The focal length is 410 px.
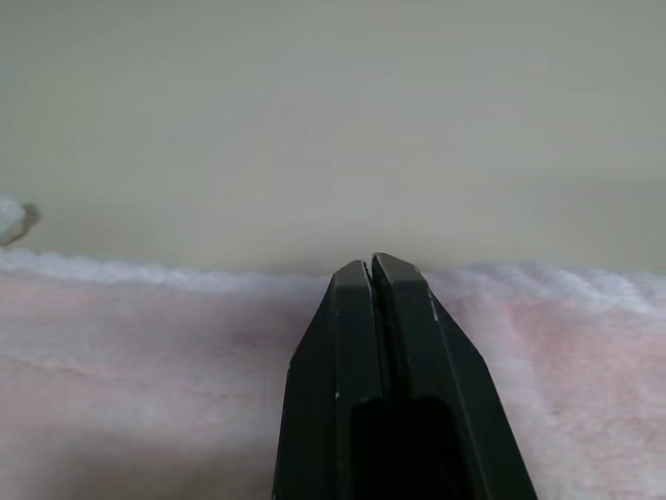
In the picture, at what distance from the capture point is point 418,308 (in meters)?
0.070

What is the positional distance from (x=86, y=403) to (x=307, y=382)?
0.204ft

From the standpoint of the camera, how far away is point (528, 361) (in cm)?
9.1

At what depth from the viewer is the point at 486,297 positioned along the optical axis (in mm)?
99

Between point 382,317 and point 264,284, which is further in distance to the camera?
point 264,284

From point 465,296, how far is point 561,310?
21 millimetres

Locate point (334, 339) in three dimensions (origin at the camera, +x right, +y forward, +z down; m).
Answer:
(0.001, 0.066, 0.015)

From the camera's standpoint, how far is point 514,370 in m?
0.091

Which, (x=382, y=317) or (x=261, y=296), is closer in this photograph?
(x=382, y=317)

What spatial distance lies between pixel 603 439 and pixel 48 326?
0.425 ft

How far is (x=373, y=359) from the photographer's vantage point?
63 mm

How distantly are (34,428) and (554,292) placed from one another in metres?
0.122

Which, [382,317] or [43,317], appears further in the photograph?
[43,317]

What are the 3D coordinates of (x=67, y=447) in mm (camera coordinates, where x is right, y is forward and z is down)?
(-56, 87, 43)

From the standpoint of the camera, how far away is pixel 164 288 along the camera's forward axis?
10.9 cm

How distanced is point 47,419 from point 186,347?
0.033m

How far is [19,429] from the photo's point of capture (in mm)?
89

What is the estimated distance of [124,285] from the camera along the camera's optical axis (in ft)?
0.354

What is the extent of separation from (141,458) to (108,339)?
3.3 cm

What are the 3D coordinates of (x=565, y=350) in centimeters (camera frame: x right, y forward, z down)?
(5.2, 9.0, 2.3)

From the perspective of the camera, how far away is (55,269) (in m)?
0.112
